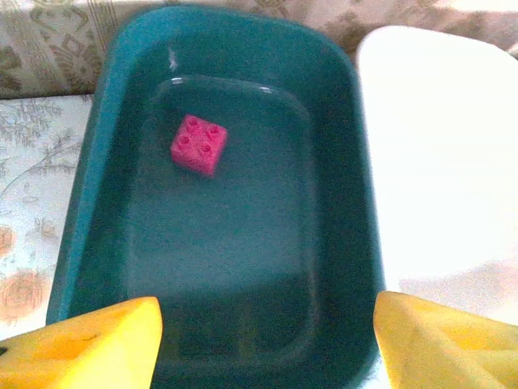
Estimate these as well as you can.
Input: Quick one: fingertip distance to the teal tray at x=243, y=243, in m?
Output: About 0.136 metres.
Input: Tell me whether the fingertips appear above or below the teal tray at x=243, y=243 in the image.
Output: Below.
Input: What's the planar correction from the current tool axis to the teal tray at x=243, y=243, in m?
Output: 0.016 metres to the left / 0.060 metres down.
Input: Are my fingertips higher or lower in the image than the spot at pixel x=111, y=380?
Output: Higher.
